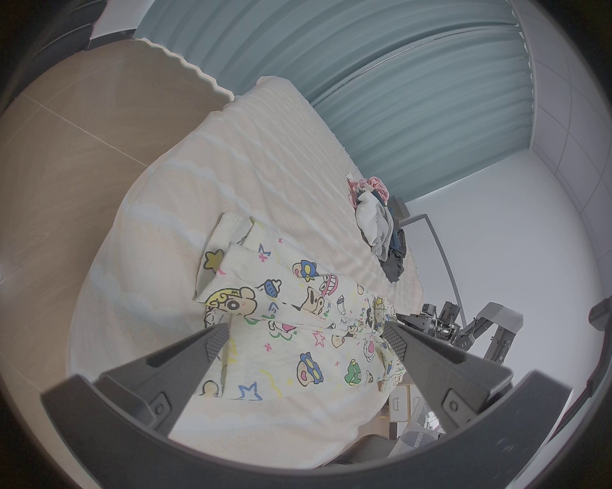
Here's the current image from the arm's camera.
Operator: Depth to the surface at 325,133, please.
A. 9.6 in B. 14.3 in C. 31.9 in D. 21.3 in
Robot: C. 31.9 in
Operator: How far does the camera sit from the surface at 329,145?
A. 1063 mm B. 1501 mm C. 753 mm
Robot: C. 753 mm
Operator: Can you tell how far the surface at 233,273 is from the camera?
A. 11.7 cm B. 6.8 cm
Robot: A. 11.7 cm
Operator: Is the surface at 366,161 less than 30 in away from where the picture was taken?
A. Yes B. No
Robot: B. No
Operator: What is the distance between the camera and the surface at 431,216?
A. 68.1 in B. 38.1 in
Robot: A. 68.1 in
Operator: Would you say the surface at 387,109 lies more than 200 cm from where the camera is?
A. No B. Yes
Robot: A. No
